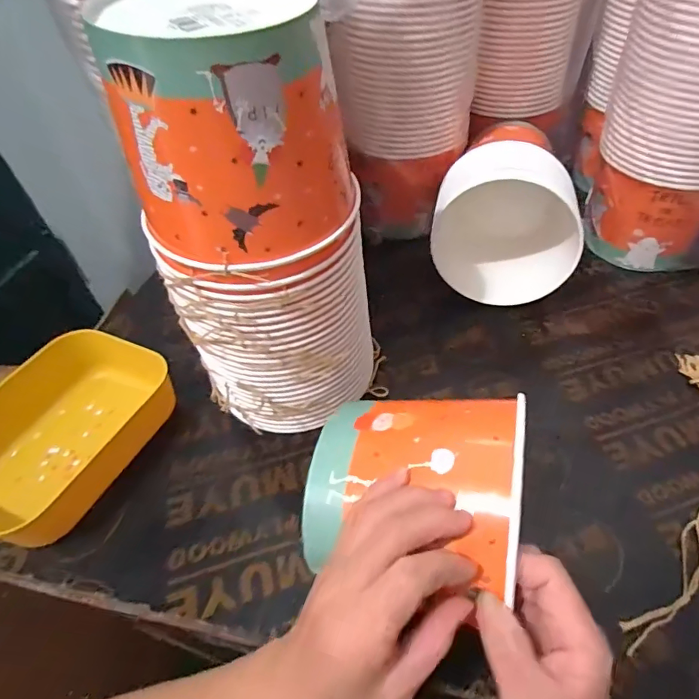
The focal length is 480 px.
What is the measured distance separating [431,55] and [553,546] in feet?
1.674

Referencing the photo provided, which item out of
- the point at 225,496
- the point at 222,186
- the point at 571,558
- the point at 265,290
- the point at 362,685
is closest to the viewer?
the point at 362,685

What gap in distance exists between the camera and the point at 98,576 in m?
0.426

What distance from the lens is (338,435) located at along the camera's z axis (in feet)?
1.093

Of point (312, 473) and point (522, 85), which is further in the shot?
point (522, 85)

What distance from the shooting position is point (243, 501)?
449 mm

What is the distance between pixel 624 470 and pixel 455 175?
37.1 cm

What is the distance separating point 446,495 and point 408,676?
0.093 metres

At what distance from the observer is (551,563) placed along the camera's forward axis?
266 millimetres

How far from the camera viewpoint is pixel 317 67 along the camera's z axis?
0.280 m

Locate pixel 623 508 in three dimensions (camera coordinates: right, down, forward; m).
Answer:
(0.251, 0.146, 0.419)

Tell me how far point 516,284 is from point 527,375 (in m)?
0.124

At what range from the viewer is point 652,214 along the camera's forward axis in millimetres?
535

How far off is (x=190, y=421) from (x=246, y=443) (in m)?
0.073

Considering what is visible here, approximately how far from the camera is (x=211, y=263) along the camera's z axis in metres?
0.338

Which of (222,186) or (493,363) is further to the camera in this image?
(493,363)

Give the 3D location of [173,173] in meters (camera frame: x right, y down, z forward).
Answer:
(-0.103, -0.104, 0.294)

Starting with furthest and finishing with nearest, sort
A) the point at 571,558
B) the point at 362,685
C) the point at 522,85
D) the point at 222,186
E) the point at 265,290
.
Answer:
the point at 522,85
the point at 571,558
the point at 265,290
the point at 222,186
the point at 362,685

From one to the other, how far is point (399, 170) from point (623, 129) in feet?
0.875

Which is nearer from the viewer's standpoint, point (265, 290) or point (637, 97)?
point (265, 290)

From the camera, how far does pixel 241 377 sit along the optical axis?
435 mm

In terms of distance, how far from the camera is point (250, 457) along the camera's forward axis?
0.478 m

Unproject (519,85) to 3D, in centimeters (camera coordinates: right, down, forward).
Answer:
(22.6, -35.1, 61.0)
